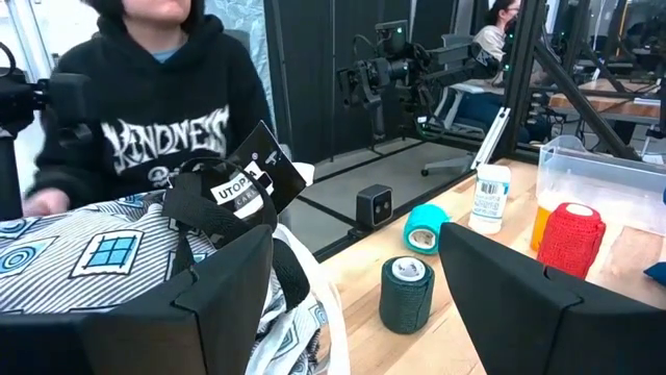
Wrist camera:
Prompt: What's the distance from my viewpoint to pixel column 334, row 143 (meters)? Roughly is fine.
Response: about 3.22 m

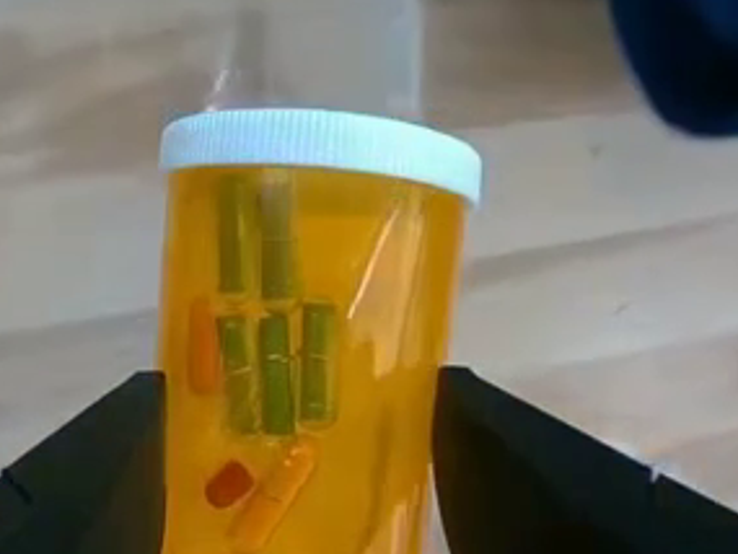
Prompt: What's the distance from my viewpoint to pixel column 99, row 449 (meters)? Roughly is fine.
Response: about 0.08 m

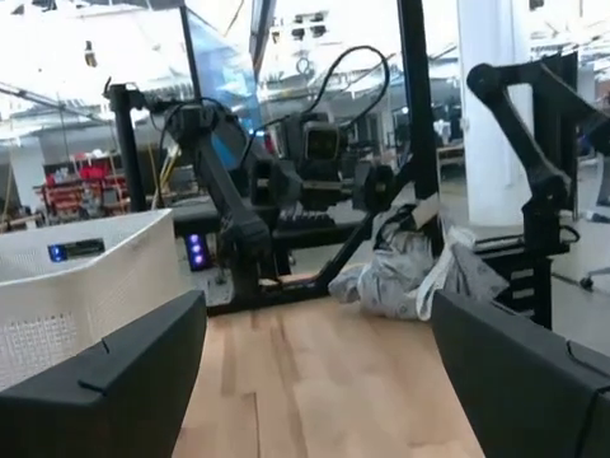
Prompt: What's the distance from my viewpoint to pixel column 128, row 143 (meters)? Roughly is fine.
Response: about 1.19 m

